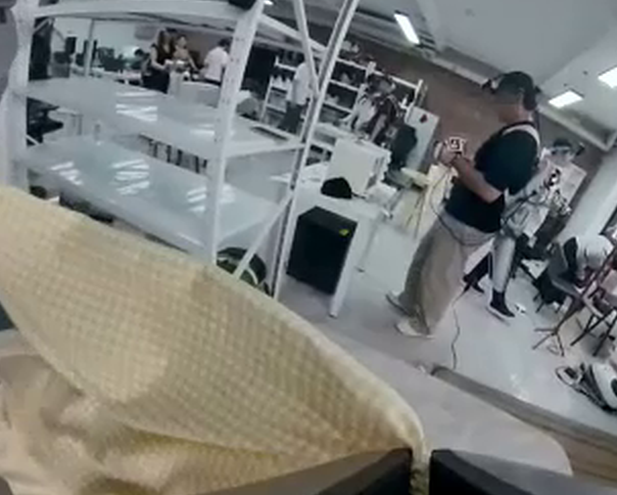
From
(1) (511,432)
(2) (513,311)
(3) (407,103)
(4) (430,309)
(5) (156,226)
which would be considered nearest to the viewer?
(1) (511,432)

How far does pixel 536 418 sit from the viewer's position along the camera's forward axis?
1285 millimetres

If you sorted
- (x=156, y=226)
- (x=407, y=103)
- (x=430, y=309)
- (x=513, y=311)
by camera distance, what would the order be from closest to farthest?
(x=156, y=226)
(x=430, y=309)
(x=513, y=311)
(x=407, y=103)

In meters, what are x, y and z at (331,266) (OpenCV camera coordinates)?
(0.155, 0.131, 2.144)

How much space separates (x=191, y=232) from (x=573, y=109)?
5845 millimetres

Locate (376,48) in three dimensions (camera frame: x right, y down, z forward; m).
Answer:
(0.980, -3.613, 5.170)

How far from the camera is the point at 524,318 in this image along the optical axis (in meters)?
2.48

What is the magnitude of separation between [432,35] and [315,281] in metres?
4.38

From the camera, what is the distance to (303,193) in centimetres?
174.5

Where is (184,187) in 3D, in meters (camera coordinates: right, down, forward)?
(-0.630, -0.307, 1.645)

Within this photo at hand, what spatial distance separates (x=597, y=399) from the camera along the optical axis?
152.8cm

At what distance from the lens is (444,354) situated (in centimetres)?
184.1

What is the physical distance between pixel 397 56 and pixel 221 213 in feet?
16.92

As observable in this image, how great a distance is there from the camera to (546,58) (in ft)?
9.81

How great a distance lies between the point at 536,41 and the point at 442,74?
2.08 metres

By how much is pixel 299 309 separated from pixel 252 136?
44.62 inches

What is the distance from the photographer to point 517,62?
11.999 ft

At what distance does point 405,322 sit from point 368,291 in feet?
1.43

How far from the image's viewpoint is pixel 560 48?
2.52 meters

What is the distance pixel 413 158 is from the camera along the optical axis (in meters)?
5.46

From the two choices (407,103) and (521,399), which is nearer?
(521,399)

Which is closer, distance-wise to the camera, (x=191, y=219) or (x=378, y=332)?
(x=191, y=219)
